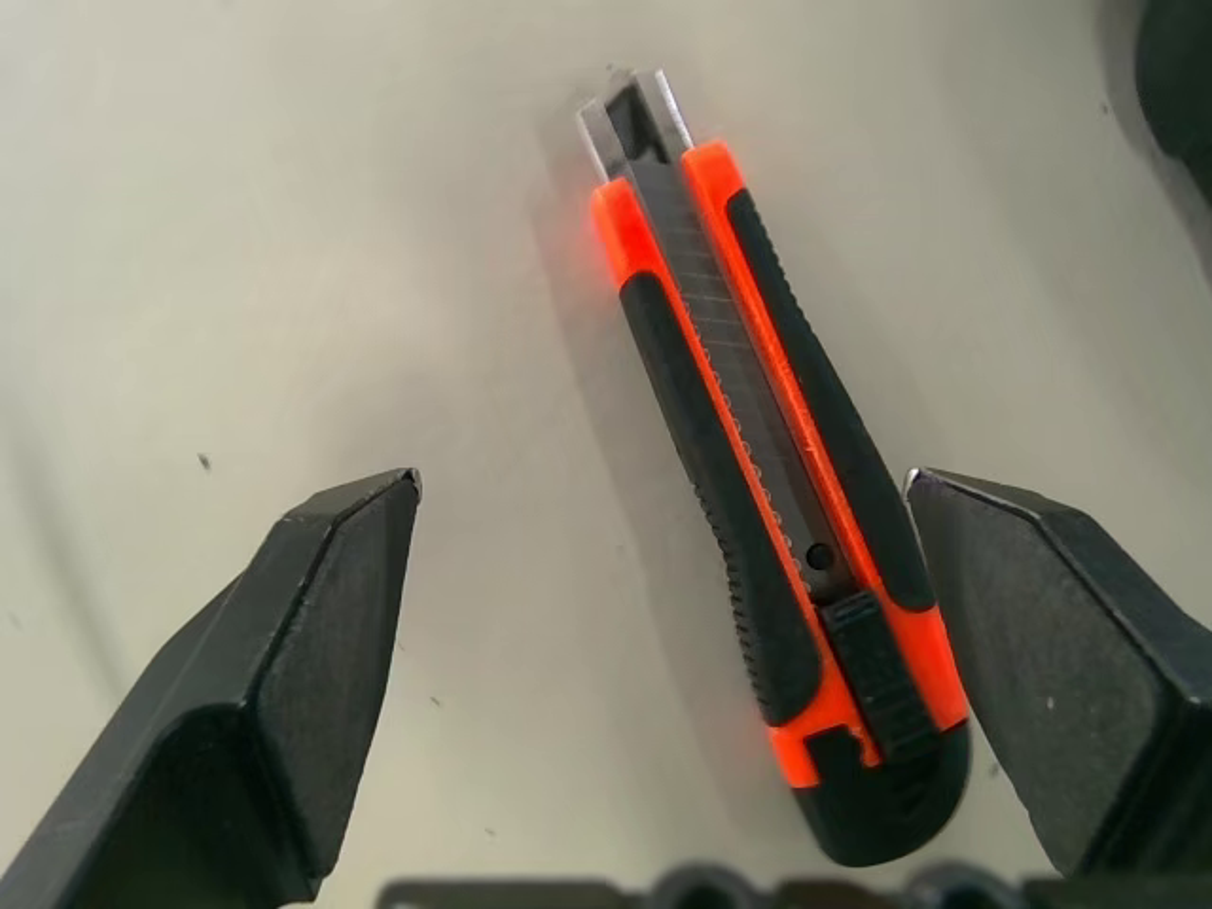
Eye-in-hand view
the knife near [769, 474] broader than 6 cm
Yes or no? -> No
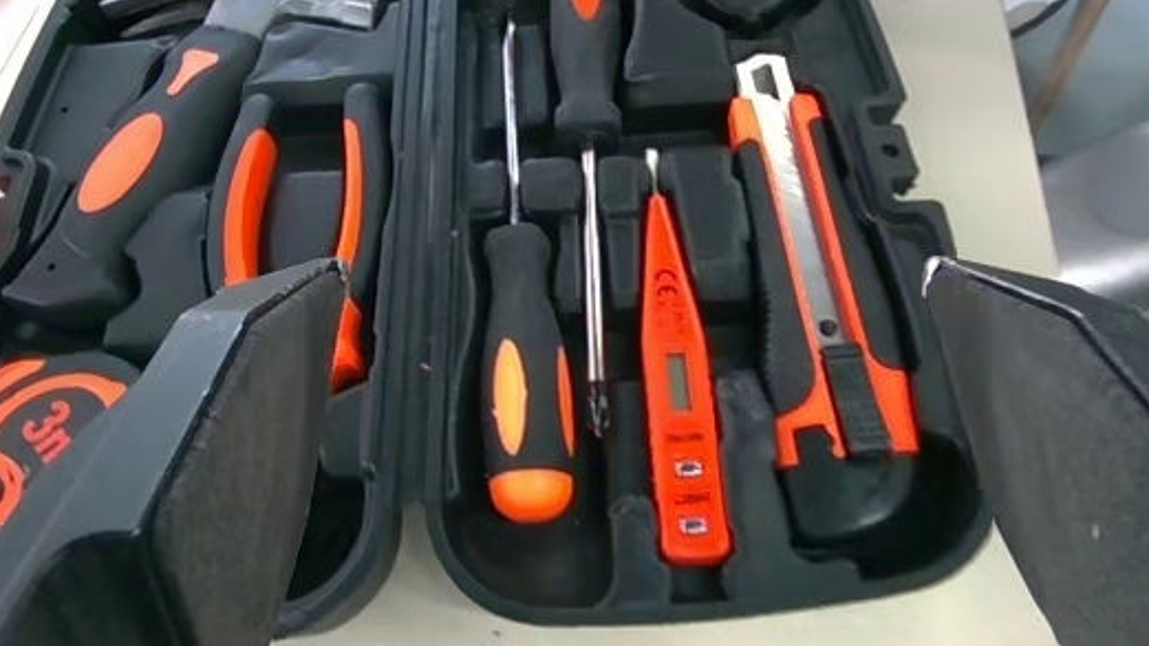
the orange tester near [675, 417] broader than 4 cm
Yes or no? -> No
